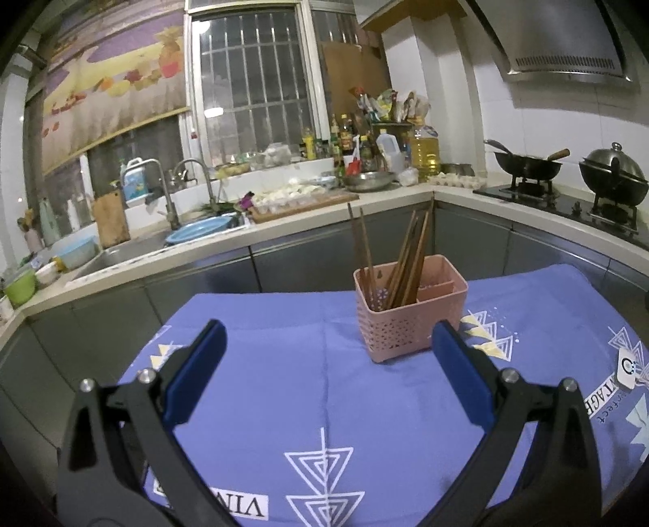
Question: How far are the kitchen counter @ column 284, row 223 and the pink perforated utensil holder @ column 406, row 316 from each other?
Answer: 52.7 centimetres

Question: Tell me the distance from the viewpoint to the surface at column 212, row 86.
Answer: 106.8 centimetres

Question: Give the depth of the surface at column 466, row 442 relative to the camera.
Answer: 20.0 centimetres

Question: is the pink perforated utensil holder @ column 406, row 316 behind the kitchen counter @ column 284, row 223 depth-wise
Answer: no

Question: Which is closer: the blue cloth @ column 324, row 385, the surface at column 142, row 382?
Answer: the surface at column 142, row 382

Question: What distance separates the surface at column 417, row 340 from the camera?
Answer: 34.3 centimetres

